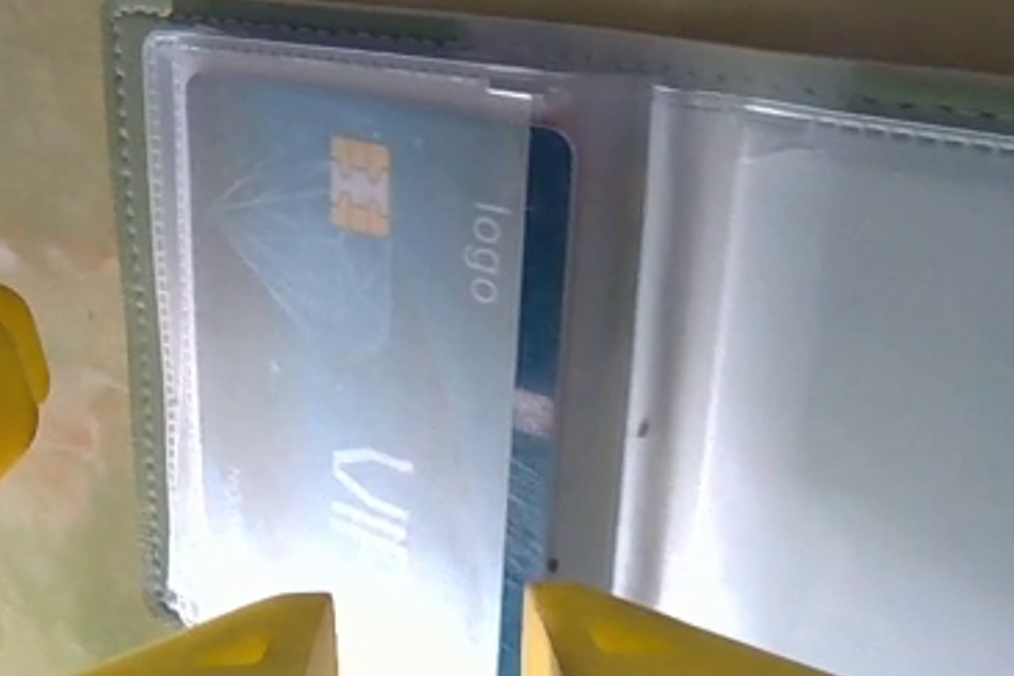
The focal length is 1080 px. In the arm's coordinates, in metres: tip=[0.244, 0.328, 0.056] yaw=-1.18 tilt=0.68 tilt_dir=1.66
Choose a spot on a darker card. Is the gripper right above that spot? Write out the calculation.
Darker card: at (541, 383)
Spot straight below the gripper: (604, 493)
Offset right in the image ~ -0.007 m
Offset up in the image ~ 0.013 m
Image right, in the arm's axes = (cos(yaw), sin(yaw)) = (cos(-1.18), sin(-1.18)) = (0.381, -0.925)
Image up, in the arm's axes = (-sin(yaw), cos(yaw)) = (0.925, 0.381)
Move = offset right * image right + offset up * image up = -0.007 * (0.381, -0.925) + 0.013 * (0.925, 0.381) = (0.009, 0.011) m
New position = tip + move = (0.244, 0.328) + (0.009, 0.011) = (0.253, 0.339) m
Length of the move = sqrt(0.009**2 + 0.011**2) = 0.014 m
Lined up (within 0.02 m)? 0.014 < 0.02, so yes
